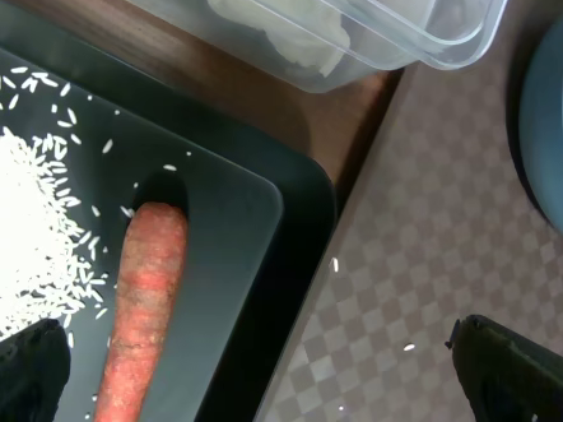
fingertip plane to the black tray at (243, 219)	11.3 cm
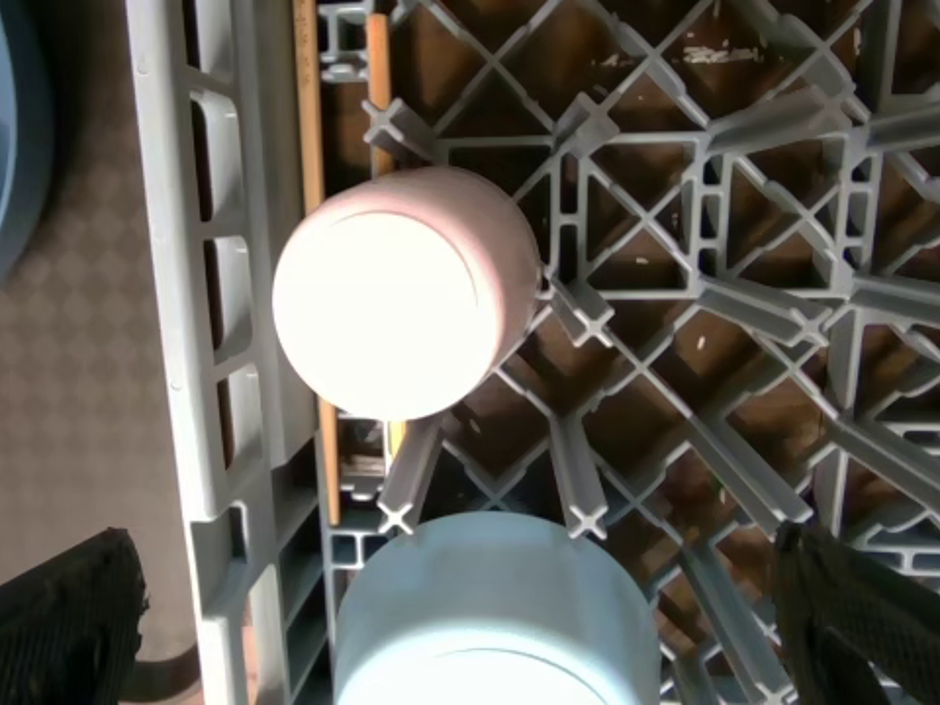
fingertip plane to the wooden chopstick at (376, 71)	16.7 cm
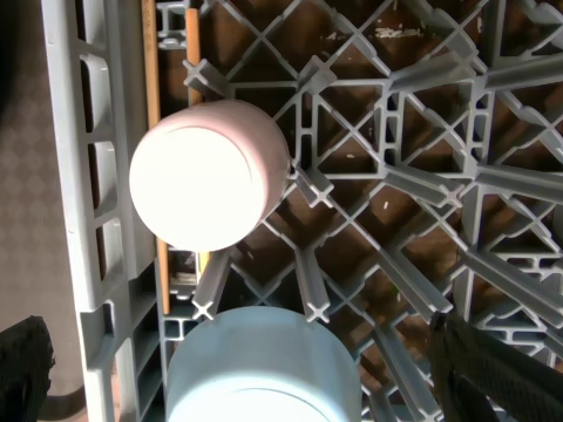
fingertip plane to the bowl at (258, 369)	6.3 cm
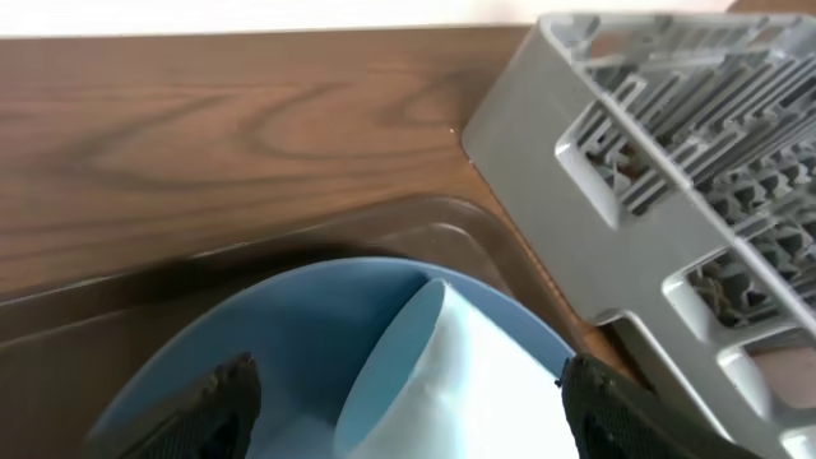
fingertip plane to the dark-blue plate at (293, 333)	6.8 cm
